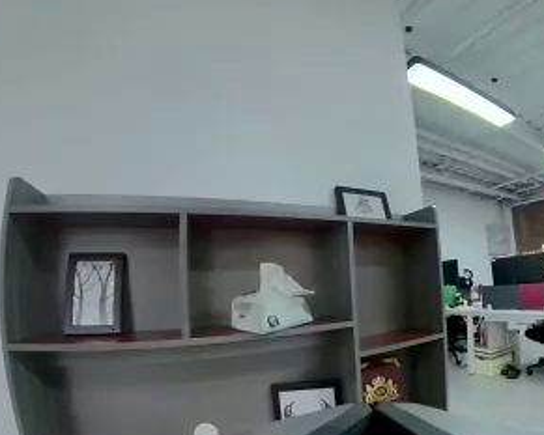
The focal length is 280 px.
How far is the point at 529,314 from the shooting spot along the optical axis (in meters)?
1.586

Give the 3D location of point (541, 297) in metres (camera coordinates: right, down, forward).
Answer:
(2.168, 0.625, 1.561)

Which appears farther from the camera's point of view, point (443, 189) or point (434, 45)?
point (443, 189)

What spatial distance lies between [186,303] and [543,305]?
2615 millimetres

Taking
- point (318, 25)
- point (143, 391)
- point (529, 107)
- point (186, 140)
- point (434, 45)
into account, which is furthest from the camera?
point (529, 107)

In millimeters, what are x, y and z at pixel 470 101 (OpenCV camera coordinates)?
(1397, -932, 1713)

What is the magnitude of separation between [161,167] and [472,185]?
4482 millimetres

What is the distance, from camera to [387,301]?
2.210ft

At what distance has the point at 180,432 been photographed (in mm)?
504

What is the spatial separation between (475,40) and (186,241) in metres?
2.382

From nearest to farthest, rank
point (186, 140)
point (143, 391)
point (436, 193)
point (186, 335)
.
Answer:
point (186, 335) < point (143, 391) < point (186, 140) < point (436, 193)

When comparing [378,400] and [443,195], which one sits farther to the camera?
[443,195]

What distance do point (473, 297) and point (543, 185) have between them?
2.994 m

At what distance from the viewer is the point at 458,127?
2705mm

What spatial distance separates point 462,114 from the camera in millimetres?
2467

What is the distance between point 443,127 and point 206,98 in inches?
118.59

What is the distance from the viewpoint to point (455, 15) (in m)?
1.500

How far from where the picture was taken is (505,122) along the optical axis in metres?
1.823

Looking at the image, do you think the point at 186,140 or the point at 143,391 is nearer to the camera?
the point at 143,391

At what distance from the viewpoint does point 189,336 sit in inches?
17.74

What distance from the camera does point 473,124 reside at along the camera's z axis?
2574mm

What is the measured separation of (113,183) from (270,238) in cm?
35.3

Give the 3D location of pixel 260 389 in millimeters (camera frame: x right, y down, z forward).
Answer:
(-42, 367, 560)
